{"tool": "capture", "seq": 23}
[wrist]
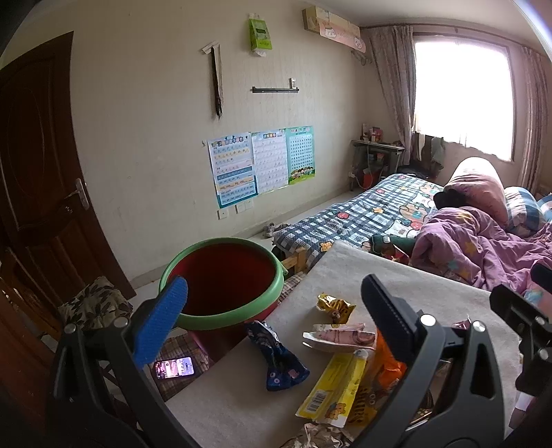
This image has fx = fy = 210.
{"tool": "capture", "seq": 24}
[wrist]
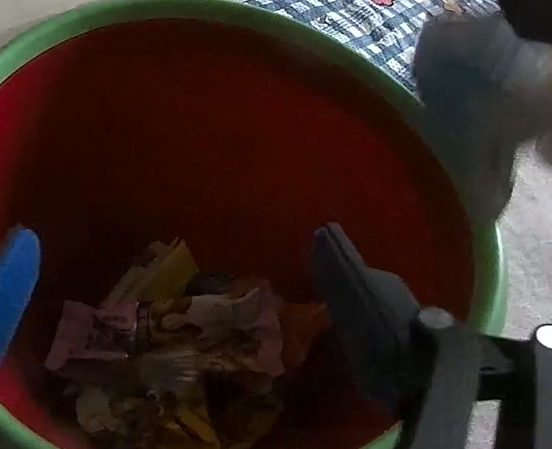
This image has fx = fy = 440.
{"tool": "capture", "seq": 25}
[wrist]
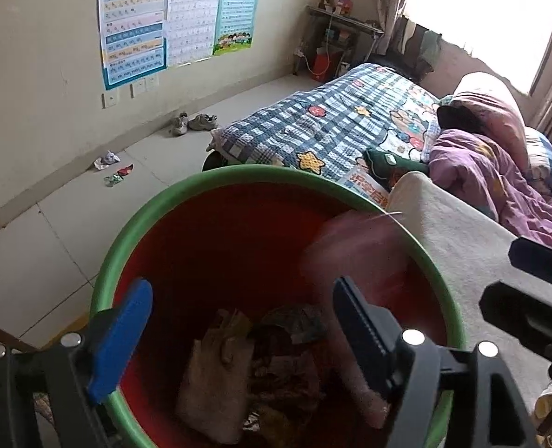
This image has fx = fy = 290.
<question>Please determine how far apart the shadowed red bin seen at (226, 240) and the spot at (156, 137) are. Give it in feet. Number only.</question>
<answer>4.9</answer>
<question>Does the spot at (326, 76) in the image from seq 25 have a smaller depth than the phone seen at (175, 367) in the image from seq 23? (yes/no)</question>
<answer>no</answer>
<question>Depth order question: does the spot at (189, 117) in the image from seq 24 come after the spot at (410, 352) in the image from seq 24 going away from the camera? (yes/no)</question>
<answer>yes</answer>
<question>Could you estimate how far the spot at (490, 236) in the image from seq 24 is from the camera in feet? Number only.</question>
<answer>0.5</answer>
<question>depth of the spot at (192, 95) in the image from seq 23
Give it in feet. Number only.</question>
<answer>4.1</answer>
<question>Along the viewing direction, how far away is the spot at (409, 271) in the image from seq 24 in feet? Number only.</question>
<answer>0.7</answer>
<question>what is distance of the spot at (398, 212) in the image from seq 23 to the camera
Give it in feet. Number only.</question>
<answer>4.2</answer>
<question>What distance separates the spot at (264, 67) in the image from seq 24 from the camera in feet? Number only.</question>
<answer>0.8</answer>
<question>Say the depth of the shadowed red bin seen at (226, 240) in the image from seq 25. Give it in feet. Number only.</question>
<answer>0.8</answer>
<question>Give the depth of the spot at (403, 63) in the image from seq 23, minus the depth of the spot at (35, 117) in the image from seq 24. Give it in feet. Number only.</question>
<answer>5.1</answer>
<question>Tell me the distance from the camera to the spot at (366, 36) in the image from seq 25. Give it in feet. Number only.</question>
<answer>6.9</answer>
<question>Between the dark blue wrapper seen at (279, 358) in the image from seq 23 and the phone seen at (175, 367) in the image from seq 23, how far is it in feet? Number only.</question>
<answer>1.9</answer>
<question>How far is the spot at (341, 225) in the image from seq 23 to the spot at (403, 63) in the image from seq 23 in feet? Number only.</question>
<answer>7.7</answer>
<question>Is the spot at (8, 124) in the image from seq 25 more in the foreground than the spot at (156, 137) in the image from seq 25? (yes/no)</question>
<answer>yes</answer>
